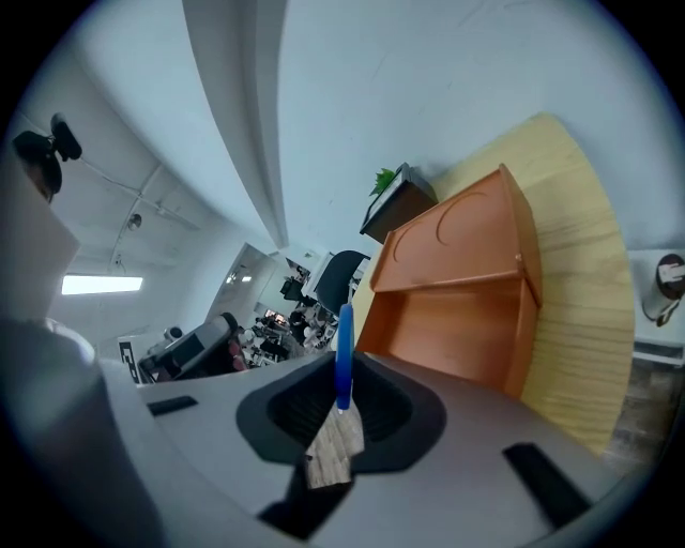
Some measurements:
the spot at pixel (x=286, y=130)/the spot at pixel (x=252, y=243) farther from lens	spot at pixel (x=252, y=243)
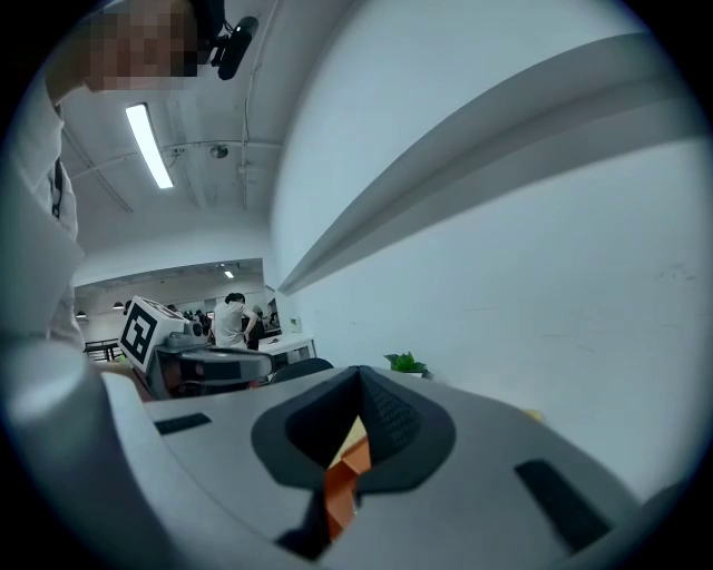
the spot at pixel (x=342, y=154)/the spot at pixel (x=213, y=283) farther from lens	spot at pixel (x=213, y=283)
